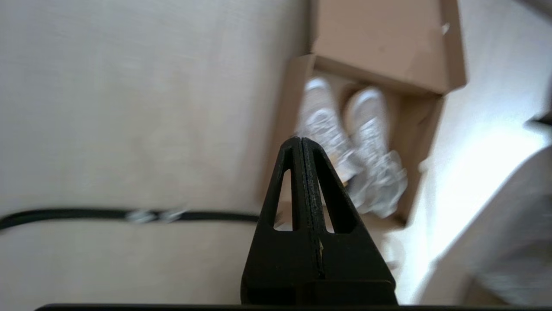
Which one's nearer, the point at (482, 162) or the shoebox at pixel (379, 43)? the shoebox at pixel (379, 43)
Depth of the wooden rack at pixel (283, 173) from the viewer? I can't answer that: there isn't a wooden rack in the photo.
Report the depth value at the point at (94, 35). 49.8 centimeters
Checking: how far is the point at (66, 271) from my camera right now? 54.8 centimeters
